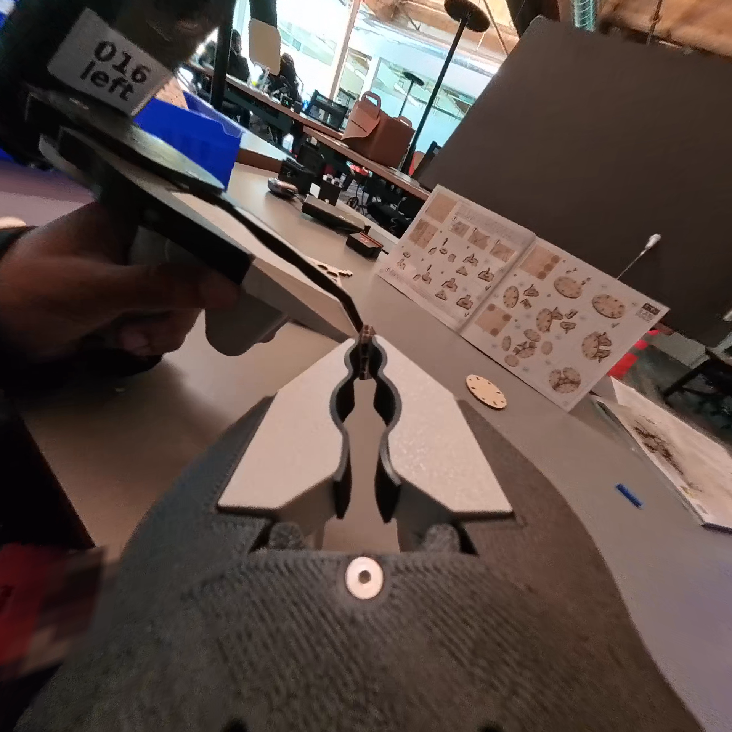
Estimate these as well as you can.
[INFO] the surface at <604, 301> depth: 15.6 in
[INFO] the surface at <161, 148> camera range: 6.0 in
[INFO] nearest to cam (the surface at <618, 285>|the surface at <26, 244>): the surface at <26, 244>
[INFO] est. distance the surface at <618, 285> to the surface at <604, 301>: 1.0 in
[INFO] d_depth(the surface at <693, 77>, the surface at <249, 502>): 12.6 in
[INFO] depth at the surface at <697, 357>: 163.0 in
